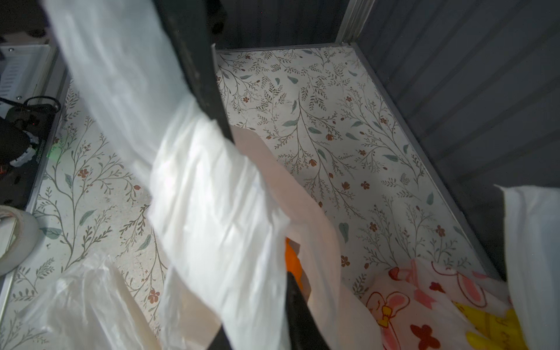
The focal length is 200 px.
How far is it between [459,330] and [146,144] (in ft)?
0.943

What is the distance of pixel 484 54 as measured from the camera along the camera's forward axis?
0.326 meters

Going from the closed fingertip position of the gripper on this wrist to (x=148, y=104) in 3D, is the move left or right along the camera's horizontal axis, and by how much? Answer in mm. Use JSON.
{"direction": "left", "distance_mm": 32}

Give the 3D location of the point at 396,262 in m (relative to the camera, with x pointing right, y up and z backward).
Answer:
(0.205, -0.139, -0.321)

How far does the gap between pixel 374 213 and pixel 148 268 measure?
376 millimetres

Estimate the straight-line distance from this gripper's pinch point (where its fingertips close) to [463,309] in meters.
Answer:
0.253

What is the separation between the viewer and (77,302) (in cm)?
12.6

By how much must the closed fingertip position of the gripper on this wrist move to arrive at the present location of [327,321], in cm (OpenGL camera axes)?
(2.9, -2.2, -0.7)

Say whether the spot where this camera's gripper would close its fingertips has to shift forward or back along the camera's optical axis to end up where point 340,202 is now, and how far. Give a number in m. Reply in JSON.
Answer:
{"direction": "forward", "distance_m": 0.260}

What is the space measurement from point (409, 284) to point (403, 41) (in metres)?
0.491

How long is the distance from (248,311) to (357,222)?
33.2cm

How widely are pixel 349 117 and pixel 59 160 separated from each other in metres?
0.564

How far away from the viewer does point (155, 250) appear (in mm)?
295

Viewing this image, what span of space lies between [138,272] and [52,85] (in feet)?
1.374

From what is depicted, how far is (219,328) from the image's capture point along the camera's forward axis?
0.062 meters

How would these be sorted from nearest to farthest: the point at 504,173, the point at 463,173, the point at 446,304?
1. the point at 446,304
2. the point at 504,173
3. the point at 463,173

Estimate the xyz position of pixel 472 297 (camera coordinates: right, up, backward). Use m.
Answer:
(0.230, -0.134, -0.223)

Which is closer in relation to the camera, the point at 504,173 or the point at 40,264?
the point at 40,264

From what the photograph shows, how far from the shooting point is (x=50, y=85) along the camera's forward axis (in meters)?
0.405

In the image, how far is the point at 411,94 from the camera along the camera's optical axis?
18.07 inches

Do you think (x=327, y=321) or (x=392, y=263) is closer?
(x=327, y=321)

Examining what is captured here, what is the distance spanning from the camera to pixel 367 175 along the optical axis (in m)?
0.385

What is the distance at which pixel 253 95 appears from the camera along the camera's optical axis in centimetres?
44.6

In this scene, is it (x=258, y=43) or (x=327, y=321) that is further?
(x=258, y=43)

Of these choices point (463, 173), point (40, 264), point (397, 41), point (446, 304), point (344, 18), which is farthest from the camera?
point (344, 18)

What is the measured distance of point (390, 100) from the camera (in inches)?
19.14

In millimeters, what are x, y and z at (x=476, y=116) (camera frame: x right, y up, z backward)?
(363, 92, -346)
